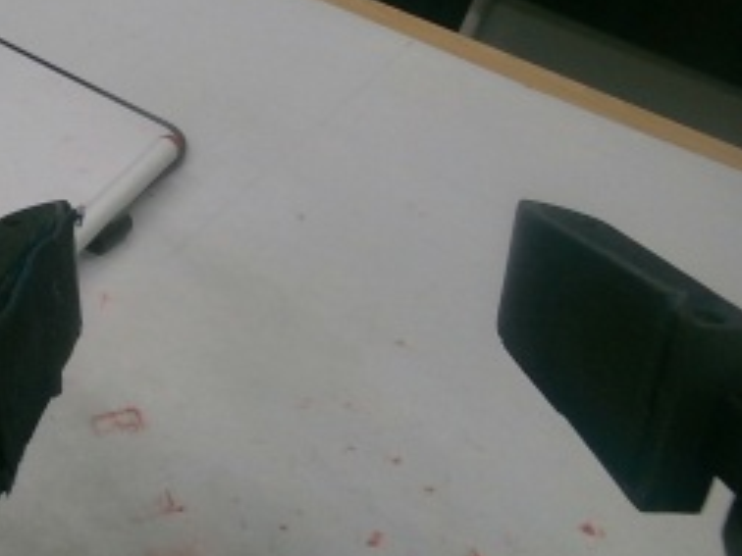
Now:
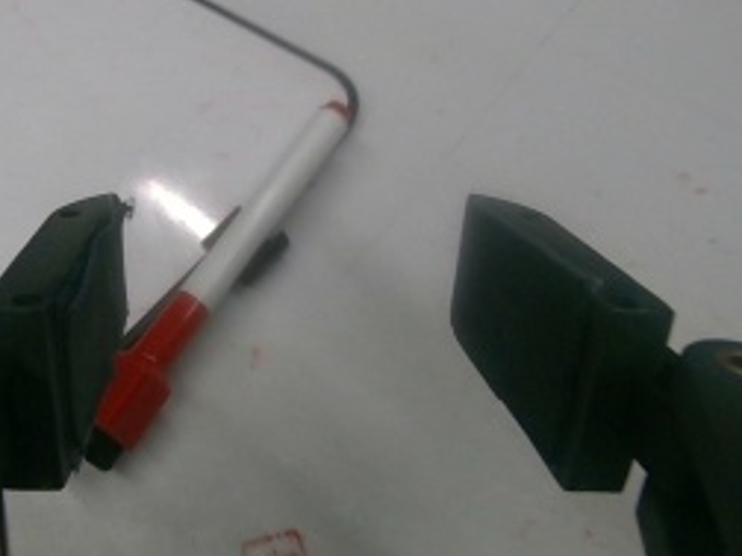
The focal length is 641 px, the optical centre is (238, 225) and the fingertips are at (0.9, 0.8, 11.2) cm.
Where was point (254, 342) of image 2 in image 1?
[103, 290]
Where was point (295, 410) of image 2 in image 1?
[136, 333]
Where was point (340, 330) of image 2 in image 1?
[169, 285]
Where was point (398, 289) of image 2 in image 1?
[220, 265]
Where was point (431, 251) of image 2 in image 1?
[240, 242]
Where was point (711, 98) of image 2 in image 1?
[435, 165]
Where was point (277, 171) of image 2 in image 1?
[123, 179]
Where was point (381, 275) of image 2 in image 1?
[201, 252]
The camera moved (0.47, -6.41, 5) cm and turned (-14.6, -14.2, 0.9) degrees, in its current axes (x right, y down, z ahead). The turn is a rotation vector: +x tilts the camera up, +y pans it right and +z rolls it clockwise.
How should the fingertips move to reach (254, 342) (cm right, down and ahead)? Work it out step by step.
Match in image 1: (103, 290)
Lens distortion: small
Corrected for the turn = (103, 290) rotated by (14.6, 14.2, -0.9) degrees = (264, 126)
Disparity in y = 126 − 342 = -216 px
Pixels from centre = 126 − 225 = -99 px
Depth = (focal length × move down − pixels from centre × move ahead) / disparity = (641 × (-6.41) − (-99) × 5) / (-216) = (-4108.81 − (-495)) / (-216) = -3613.81 / (-216) = 16.7 cm
Right of the camera = (x − centre x) × depth / focal length = (254 − 238) × 16.7 / 641 = 0.4 cm
Down from the camera = (y − centre y) × depth / focal length = (342 − 225) × 16.7 / 641 = 3.0 cm
From the fingertips = (right, down, depth) − fingertips = (0.4, 3.0, 16.7) − (0.9, 0.8, 11.2) = (-0.5, 2.2, 5.5) cm
Is that point where the fingertips would close? no
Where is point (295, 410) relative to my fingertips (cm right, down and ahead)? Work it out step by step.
Match in image 1: (136, 333)
Lens distortion: small
Corrected for the turn = (136, 333) rotated by (14.6, 14.2, -0.9) degrees = (297, 168)
Disparity in y = 168 − 410 = -242 px
Pixels from centre = 168 − 225 = -57 px
Depth = (focal length × move down − pixels from centre × move ahead) / disparity = (641 × (-6.41) − (-57) × 5) / (-242) = (-4108.81 − (-285)) / (-242) = -3823.81 / (-242) = 15.8 cm
Right of the camera = (x − centre x) × depth / focal length = (295 − 238) × 15.8 / 641 = 1.4 cm
Down from the camera = (y − centre y) × depth / focal length = (410 − 225) × 15.8 / 641 = 4.6 cm
From the fingertips = (right, down, depth) − fingertips = (1.4, 4.6, 15.8) − (0.9, 0.8, 11.2) = (0.5, 3.8, 4.6) cm
Is that point where the fingertips would close? no
